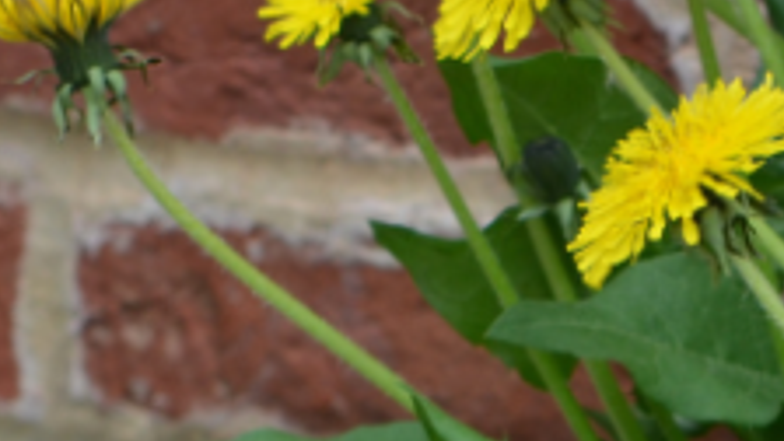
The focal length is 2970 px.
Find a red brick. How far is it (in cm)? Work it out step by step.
Position in the image: (264, 355)
Endpoints: (82, 299), (561, 418)
Size in the image = sqrt((561 - 82)**2 + (418 - 299)**2) = 494 px
Physical size ~ 9.2 cm
Distance from the camera = focal length * physical size / size in the image = 2970 * 9.2 / 494 = 55.3 cm
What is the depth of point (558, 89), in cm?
43.5
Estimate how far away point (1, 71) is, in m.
0.553
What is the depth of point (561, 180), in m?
0.412
